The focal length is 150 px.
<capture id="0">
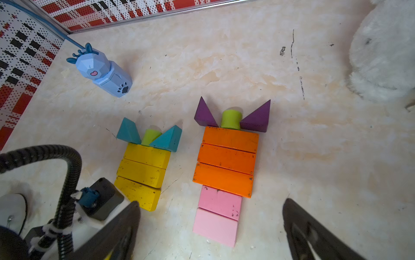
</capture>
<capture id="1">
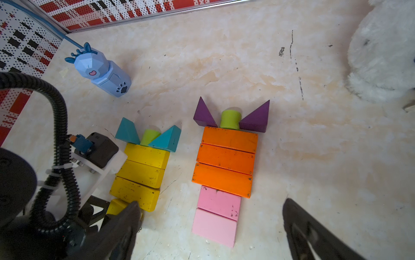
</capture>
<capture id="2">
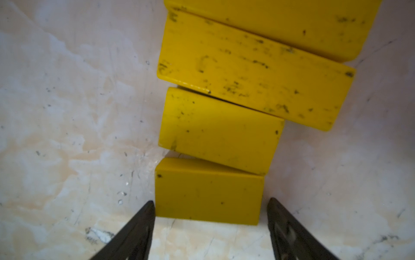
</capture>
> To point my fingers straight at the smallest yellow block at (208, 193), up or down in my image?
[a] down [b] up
b
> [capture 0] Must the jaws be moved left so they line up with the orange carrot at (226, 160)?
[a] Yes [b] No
b
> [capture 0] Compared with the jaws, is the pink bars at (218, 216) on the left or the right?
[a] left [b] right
b
